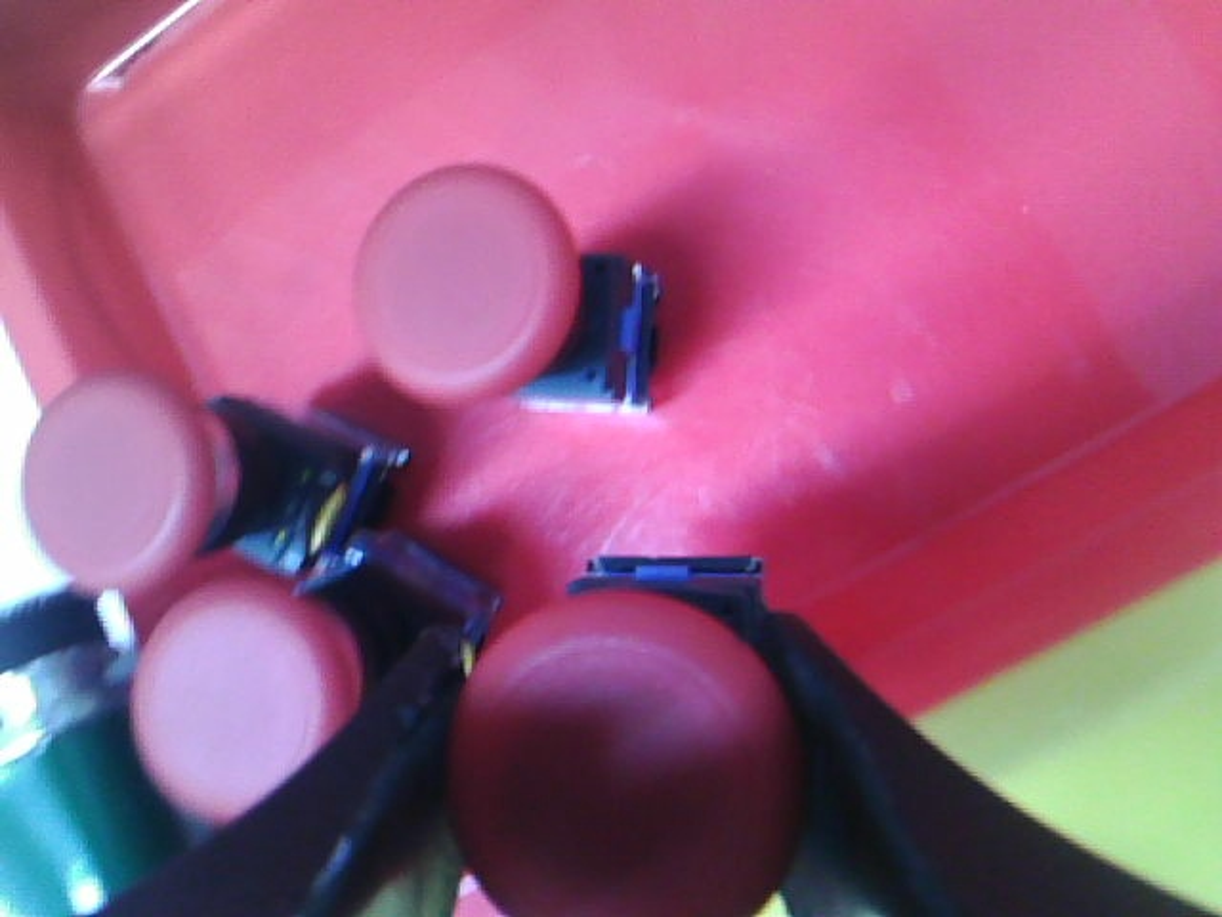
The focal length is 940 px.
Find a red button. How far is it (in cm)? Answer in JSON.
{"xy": [623, 776], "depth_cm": 8.6}
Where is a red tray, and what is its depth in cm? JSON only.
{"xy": [915, 247], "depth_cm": 20.7}
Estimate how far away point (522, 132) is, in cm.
23.2
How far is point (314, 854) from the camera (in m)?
0.069
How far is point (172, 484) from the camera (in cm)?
15.9
